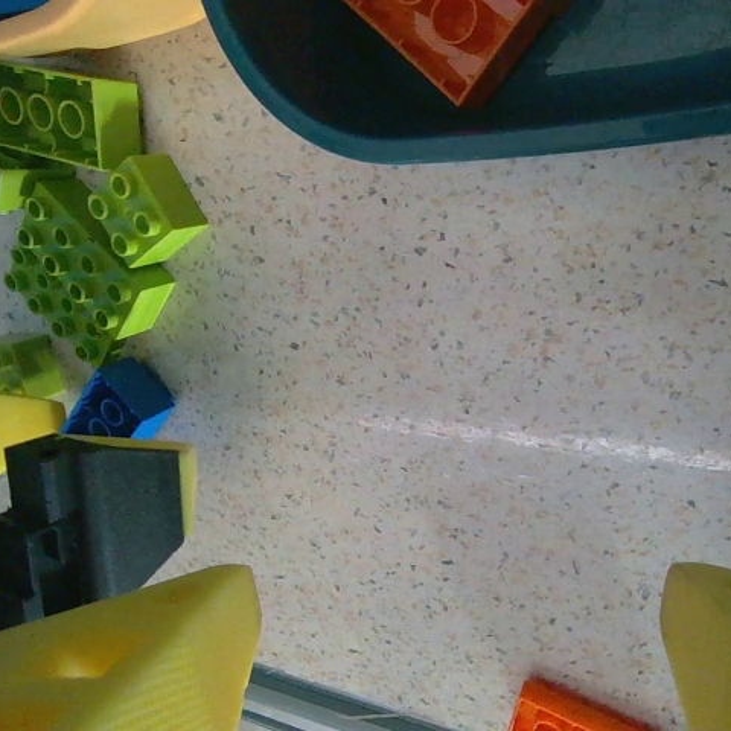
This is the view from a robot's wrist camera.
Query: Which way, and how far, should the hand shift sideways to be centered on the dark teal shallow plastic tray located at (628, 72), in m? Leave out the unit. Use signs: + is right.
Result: 0.047
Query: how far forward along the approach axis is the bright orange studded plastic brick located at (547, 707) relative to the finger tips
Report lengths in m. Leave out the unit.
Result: 0.088
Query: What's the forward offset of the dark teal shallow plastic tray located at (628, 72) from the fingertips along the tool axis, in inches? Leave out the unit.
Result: 4.4
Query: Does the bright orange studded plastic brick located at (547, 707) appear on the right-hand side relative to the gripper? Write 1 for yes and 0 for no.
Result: 1
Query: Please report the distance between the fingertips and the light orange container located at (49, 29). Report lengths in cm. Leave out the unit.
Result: 17.5
